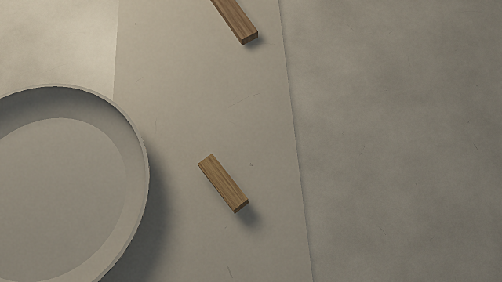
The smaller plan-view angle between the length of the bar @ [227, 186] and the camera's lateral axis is 52 deg.
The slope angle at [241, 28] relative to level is 0 deg.
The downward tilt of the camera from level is 69 deg.
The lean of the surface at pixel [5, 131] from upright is 67 deg.
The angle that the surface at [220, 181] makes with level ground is 0 deg.
